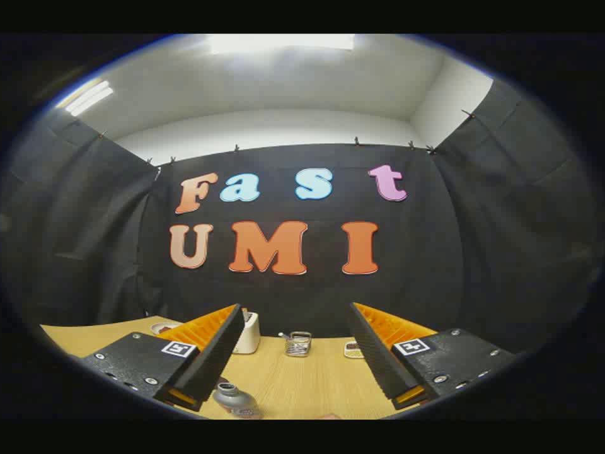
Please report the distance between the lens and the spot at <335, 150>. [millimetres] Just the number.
1086
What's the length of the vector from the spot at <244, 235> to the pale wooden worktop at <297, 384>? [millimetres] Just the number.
781
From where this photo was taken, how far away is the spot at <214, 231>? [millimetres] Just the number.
1003
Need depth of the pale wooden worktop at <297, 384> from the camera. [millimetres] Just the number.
412
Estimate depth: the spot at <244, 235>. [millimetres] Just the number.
980
